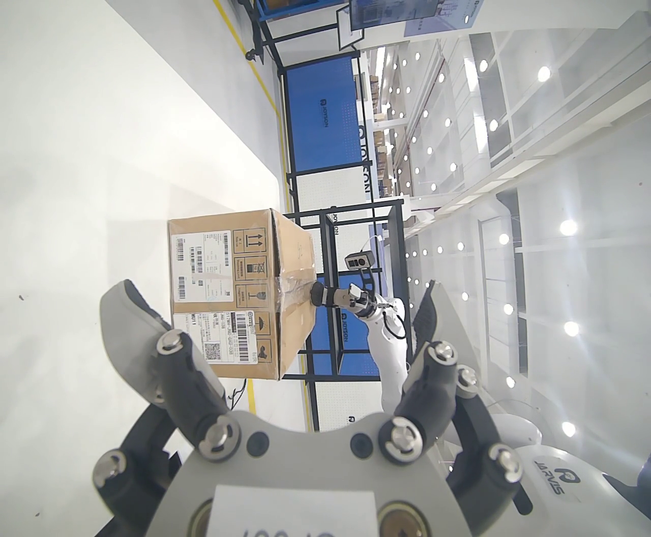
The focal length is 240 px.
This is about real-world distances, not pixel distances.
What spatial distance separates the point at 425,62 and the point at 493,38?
106.5 cm

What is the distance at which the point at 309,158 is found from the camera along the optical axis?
331.5 centimetres

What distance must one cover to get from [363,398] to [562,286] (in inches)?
127.54

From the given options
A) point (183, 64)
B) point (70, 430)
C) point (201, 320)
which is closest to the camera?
point (70, 430)

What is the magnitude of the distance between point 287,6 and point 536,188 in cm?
427.6

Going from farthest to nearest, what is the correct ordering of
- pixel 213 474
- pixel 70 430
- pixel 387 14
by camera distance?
pixel 387 14 > pixel 70 430 > pixel 213 474

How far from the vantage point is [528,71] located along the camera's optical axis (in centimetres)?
310.3

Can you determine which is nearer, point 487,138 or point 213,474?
point 213,474

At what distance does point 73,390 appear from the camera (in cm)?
21.5

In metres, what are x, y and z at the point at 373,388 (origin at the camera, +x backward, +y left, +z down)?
(-3.123, -0.807, 1.500)

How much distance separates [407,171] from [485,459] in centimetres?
601.7

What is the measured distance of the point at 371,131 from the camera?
322.4 cm

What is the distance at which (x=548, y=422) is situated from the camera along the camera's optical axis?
11.159 feet

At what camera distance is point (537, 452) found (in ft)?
1.270

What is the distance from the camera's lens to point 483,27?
2678 mm

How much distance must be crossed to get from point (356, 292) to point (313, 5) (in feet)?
11.508

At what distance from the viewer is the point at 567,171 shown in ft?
10.246

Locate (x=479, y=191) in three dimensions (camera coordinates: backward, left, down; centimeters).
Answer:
(-424.5, -302.1, -146.0)

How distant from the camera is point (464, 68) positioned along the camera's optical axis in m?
3.743

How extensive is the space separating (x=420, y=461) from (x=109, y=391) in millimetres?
325

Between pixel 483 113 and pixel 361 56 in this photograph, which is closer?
pixel 361 56

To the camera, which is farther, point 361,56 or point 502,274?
point 502,274

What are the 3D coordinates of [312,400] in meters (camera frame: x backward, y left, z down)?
(-3.205, -0.017, 1.693)
